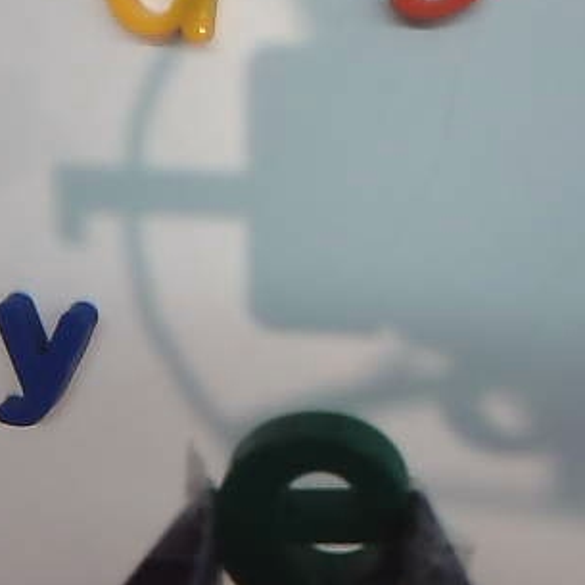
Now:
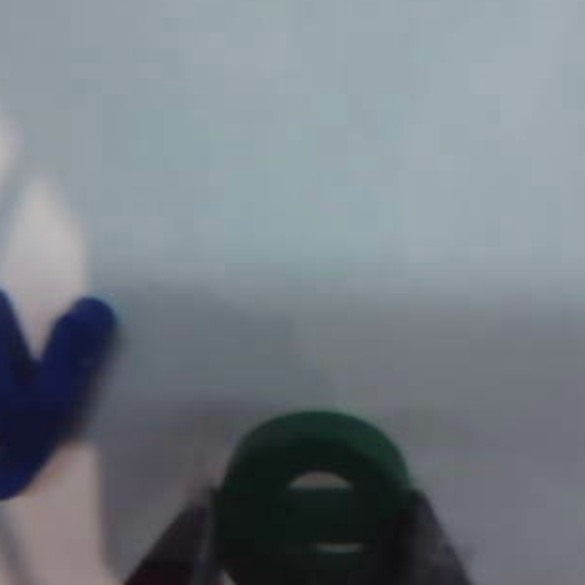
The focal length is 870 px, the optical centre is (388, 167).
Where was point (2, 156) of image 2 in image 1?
[31, 215]
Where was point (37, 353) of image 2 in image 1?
[49, 336]
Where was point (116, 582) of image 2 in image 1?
[95, 481]
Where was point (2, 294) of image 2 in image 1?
[29, 298]
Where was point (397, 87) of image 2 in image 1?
[268, 184]
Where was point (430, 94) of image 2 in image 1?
[288, 189]
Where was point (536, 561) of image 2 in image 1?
hidden
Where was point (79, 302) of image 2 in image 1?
[75, 304]
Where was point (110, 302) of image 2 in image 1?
[96, 306]
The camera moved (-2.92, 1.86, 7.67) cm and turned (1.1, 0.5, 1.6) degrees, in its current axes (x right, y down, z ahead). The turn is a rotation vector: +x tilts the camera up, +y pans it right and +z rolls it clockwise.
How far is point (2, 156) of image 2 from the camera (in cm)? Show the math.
Same point in image 1: (31, 215)
Lens distortion: small
Corrected for the turn = (31, 215) rotated by (-1.1, -0.5, -1.6) degrees = (23, 242)
Shift in y = 242 − 156 = 86 px
Pixels from centre = 242 − 167 = 75 px
Depth = (focal length × move down − pixels from centre × move ahead) ÷ shift = (870 × 1.86 − 75 × 7.67) ÷ 86 = (1618.2 − 575.25) ÷ 86 = 1042.95 ÷ 86 = 12.1 cm
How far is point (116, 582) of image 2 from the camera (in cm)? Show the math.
Same point in image 1: (95, 481)
Lens distortion: small
Corrected for the turn = (95, 481) rotated by (-1.1, -0.5, -1.6) degrees = (94, 509)
Shift in y = 509 − 582 = -73 px
Pixels from centre = 509 − 167 = 342 px
Depth = (focal length × move down − pixels from centre × move ahead) ÷ shift = (870 × 1.86 − 342 × 7.67) ÷ (-73) = (1618.2 − 2623.14) ÷ (-73) = -1004.94 ÷ (-73) = 13.8 cm
